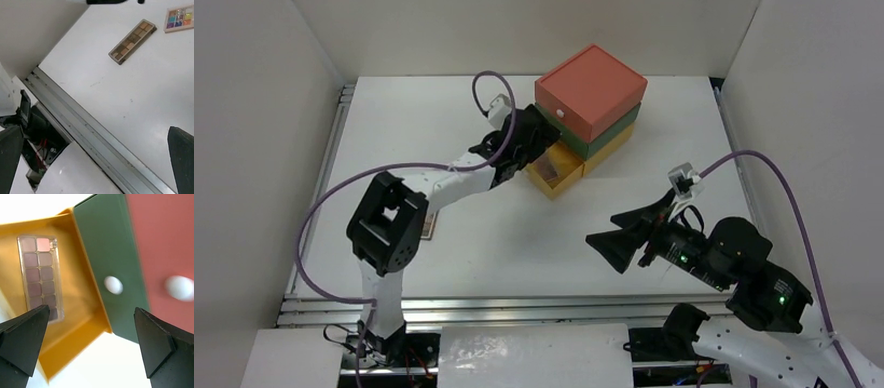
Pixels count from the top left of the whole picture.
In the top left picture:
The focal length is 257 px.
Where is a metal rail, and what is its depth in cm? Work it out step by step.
Position in the image: (105, 146)
Edge pixels: (105, 172), (129, 151)
Size in the image = sqrt((129 - 105)**2 + (172 - 151)**2) = 32 px
Actual size ~ 6.5 cm
Distance from the camera = focal length * actual size / size in the image = 257 * 6.5 / 32 = 52.2 cm
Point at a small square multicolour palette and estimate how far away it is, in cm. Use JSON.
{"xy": [181, 17], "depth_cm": 59.6}
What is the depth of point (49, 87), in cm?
74.6
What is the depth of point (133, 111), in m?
0.543
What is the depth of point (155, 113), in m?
0.513
